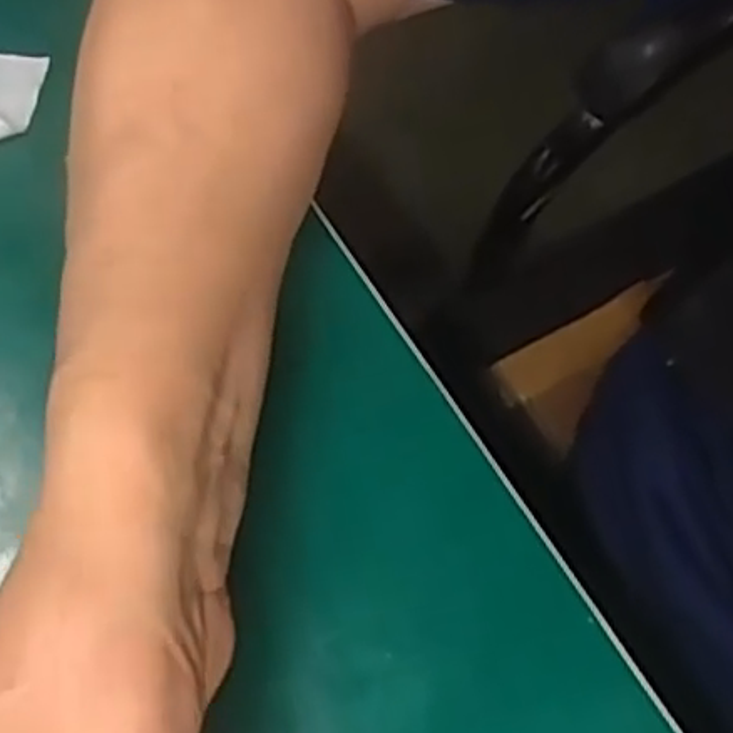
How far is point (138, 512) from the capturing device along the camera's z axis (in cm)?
24.0

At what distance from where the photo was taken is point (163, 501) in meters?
0.24

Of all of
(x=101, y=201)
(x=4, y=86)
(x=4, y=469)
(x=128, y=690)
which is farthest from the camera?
(x=4, y=86)

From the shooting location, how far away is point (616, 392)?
558 millimetres

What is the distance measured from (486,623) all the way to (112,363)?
134mm

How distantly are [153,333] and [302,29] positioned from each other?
11.5 centimetres

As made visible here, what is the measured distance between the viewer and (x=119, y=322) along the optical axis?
26.0 cm

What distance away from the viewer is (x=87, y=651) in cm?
22.6

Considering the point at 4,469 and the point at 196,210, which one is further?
the point at 4,469

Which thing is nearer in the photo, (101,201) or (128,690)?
(128,690)

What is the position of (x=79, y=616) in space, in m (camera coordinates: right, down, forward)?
(-0.062, 0.053, 0.229)

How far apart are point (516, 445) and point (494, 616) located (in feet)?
1.18

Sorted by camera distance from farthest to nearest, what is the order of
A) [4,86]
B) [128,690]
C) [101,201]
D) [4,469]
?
[4,86], [4,469], [101,201], [128,690]

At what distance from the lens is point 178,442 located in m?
0.25

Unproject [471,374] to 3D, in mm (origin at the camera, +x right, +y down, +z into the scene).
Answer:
(67, 3, 689)

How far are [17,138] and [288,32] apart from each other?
4.70 inches

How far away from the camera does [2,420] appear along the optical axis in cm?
33.1

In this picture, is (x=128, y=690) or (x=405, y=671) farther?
(x=405, y=671)

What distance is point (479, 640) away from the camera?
1.017 feet

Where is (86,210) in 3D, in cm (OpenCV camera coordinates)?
(-7.9, -4.4, 28.5)

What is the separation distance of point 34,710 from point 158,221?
125mm

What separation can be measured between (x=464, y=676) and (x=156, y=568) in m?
0.11

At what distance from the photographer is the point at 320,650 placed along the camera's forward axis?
0.31m
